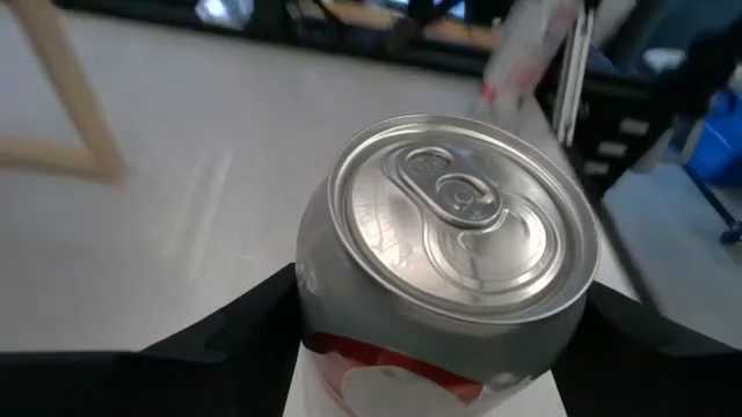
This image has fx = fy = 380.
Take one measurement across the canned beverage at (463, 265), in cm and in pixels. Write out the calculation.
Actual span ≈ 6.0 cm
Opposite edges: (297, 265), (596, 265)
Apparent span = 596 - 297 = 299 px
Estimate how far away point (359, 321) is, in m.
0.068
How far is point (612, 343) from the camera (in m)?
0.065
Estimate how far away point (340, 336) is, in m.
0.074
